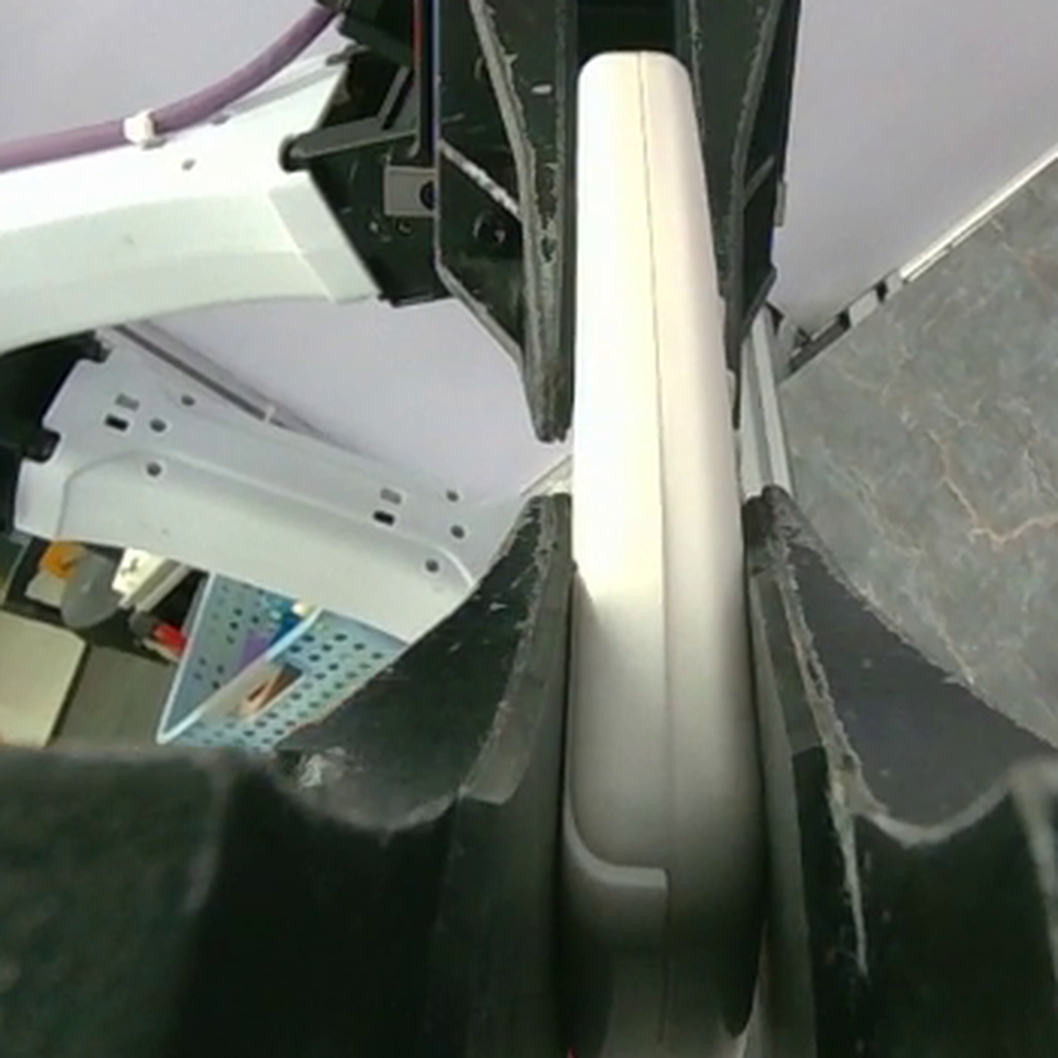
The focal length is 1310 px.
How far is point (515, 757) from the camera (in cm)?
7.5
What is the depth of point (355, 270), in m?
0.378
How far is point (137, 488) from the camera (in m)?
0.467
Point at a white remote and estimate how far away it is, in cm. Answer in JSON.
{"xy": [663, 726], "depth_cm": 10.4}
